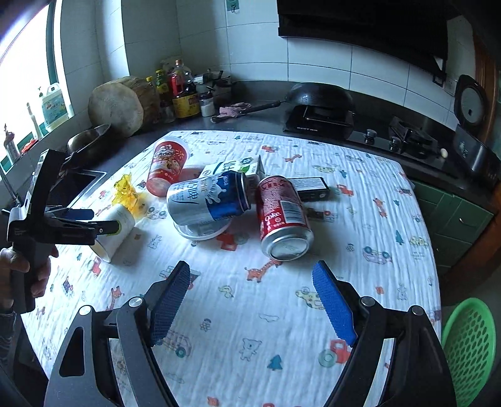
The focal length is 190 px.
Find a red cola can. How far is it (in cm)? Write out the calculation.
Location: (281, 216)
Edges: (258, 221), (304, 215)
Apparent size = sqrt((304 - 258)^2 + (221 - 215)^2) = 46 px
Actual size: about 5.6 cm
Depth = focal length * actual size / apparent size = 190 * 5.6 / 46 = 23.1 cm
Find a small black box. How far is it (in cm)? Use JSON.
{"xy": [310, 187], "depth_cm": 31.7}
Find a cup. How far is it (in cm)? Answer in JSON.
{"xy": [121, 216], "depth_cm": 26.3}
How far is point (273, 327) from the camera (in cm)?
18.5
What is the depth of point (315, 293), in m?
0.210
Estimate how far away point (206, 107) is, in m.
0.740
